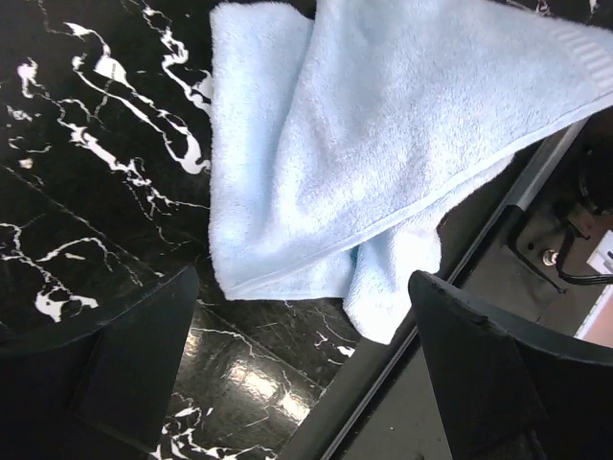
side shift to align with the towel at (360, 119) (cm; positive means right): +3.1
remaining stroke from the fingertips to the towel at (360, 119) (cm): 10.4
